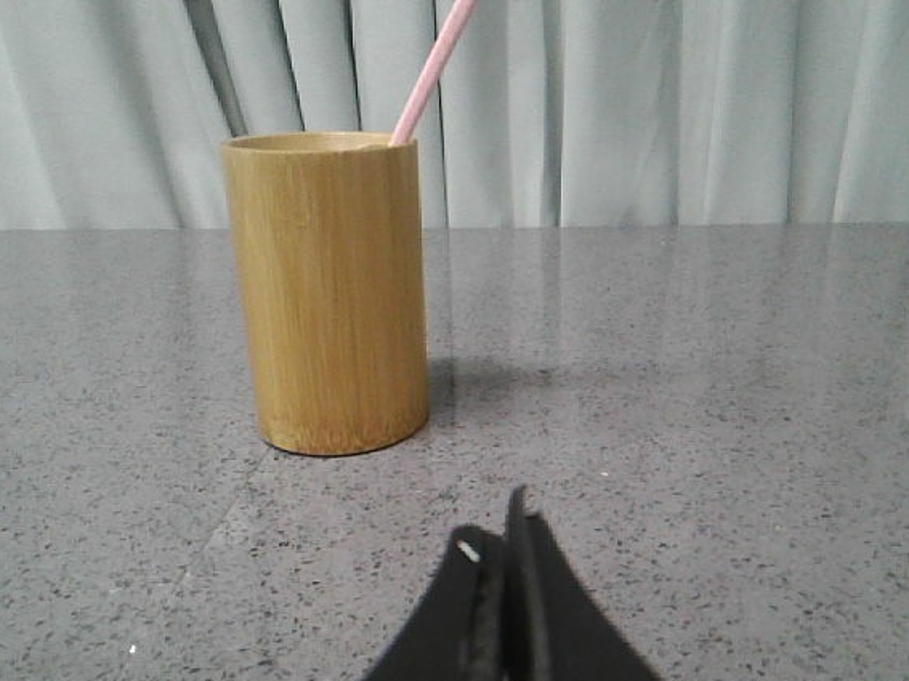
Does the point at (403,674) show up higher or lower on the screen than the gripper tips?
lower
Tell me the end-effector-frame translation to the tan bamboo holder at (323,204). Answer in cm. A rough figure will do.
7 centimeters left, 2 centimeters up and 21 centimeters forward
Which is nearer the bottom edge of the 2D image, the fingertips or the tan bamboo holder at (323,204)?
the fingertips
